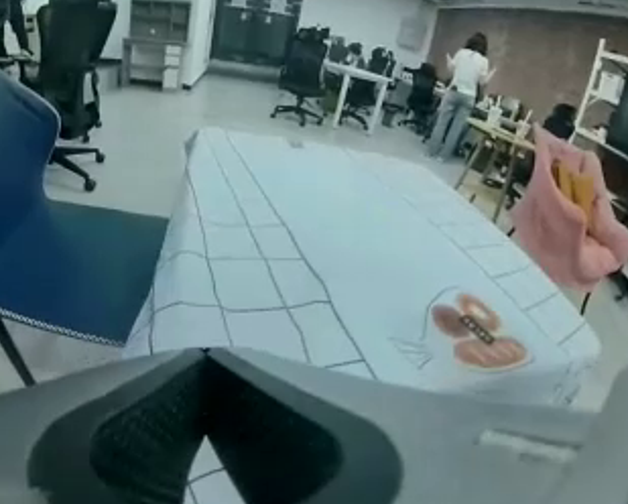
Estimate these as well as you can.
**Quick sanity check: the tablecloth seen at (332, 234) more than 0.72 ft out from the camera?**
yes

